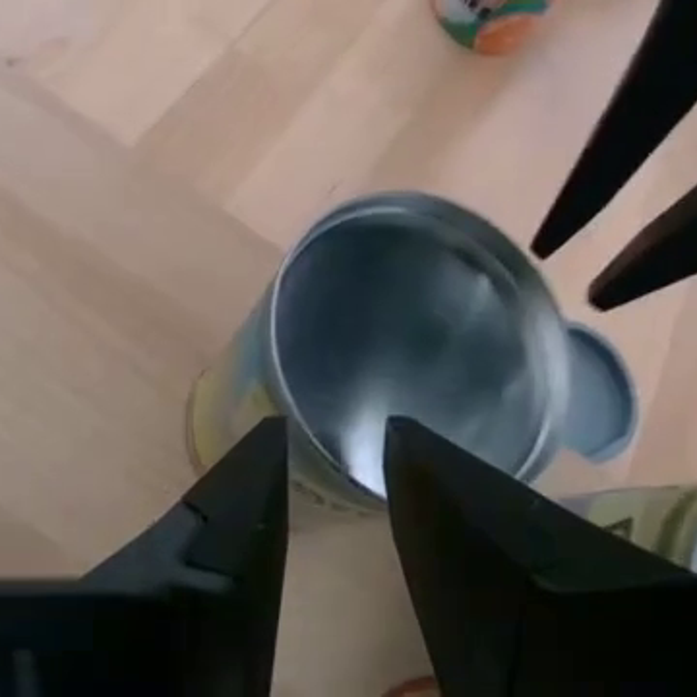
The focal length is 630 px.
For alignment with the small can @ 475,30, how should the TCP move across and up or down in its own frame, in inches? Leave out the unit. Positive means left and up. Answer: -3.9, 3.9
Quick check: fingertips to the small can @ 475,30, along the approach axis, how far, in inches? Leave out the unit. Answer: 11.5
